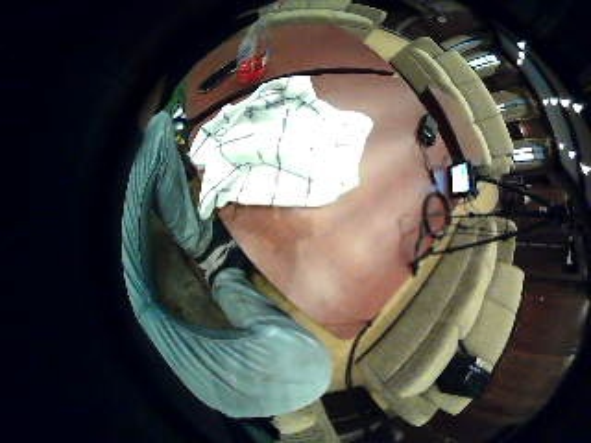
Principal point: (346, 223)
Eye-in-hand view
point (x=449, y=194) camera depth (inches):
18
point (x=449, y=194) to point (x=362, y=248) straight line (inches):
16
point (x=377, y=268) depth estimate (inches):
13
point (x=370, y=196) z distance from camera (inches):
12
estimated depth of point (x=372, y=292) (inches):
12
